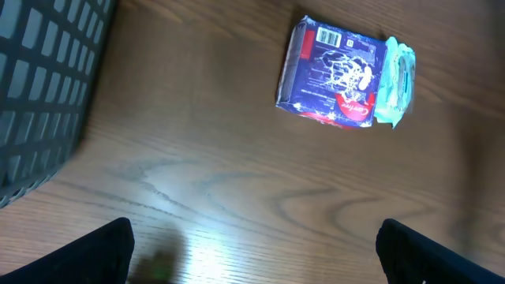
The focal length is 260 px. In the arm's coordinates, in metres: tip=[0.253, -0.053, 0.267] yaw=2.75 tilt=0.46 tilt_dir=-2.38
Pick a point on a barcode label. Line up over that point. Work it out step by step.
Barcode label: pixel (328, 36)
Where the gripper would land: (214, 158)
Offset right in the image ≈ 0.141 m
Offset up in the image ≈ 0.162 m
Image right, in the arm's axes = (cos(yaw), sin(yaw)) = (cos(2.75), sin(2.75)) = (-0.924, 0.382)
Image up, in the arm's axes = (-sin(yaw), cos(yaw)) = (-0.382, -0.924)
Move = offset right · image right + offset up · image up = 0.141 · (-0.924, 0.382) + 0.162 · (-0.382, -0.924) = (-0.192, -0.096) m
Goal = tip + move = (0.253, -0.053) + (-0.192, -0.096) = (0.061, -0.149) m
Length of the move = √((-0.192)² + (-0.096)²) = 0.215 m
Lined up already (within 0.02 m)? 0.215 ≥ 0.02, so no
